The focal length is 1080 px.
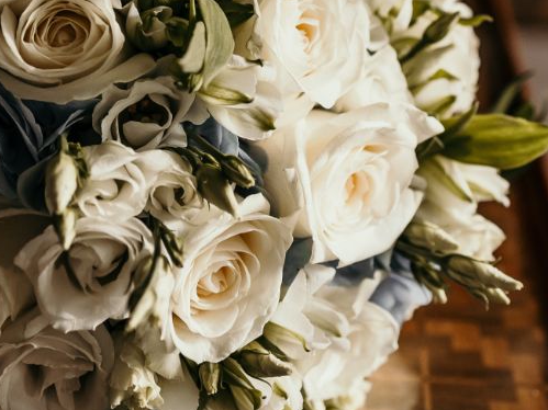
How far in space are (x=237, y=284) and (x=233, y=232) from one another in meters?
0.03

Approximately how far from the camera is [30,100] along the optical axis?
52cm

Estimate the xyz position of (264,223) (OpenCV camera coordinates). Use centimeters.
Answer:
(-1, 1, 56)

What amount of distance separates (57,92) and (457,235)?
0.92ft

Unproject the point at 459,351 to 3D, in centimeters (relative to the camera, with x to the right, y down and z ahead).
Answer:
(13, 10, 79)

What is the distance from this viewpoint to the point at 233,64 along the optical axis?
53 cm

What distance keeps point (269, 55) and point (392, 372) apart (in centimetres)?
29

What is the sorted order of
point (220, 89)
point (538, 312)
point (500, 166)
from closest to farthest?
point (220, 89)
point (500, 166)
point (538, 312)

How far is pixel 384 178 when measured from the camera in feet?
1.99

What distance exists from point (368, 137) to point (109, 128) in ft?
0.47

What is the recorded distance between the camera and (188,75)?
1.65 ft

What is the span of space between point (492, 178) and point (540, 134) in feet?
0.13

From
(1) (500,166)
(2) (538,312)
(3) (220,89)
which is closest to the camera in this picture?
(3) (220,89)

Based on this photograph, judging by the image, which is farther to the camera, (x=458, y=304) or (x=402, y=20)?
(x=458, y=304)

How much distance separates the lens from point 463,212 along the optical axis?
0.67m

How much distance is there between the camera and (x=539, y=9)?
2.67 metres

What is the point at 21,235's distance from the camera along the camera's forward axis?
0.55 metres

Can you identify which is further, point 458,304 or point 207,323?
point 458,304

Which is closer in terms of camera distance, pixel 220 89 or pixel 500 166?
pixel 220 89

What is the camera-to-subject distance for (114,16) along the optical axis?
52 cm

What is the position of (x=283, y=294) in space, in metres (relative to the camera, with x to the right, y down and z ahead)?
(0.01, 0.05, 0.58)

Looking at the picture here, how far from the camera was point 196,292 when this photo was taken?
55 cm

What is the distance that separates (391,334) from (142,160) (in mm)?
225
